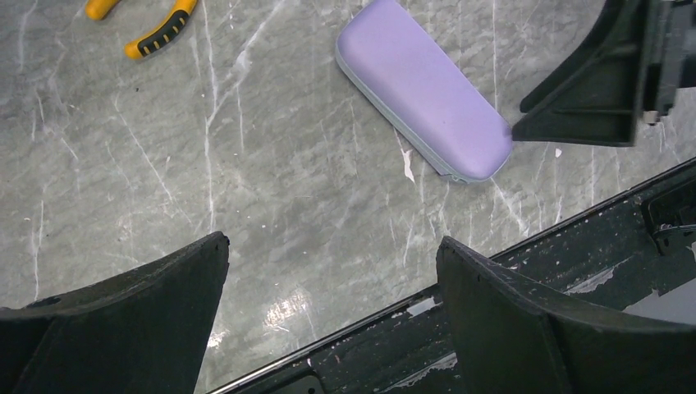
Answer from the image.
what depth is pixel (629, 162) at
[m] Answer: 0.410 m
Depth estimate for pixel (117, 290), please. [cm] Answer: 8.5 cm
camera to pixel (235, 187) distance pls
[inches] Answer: 12.3 in
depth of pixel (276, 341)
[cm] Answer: 32.1 cm
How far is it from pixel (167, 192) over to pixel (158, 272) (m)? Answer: 0.230 m
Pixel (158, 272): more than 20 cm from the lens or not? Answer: no
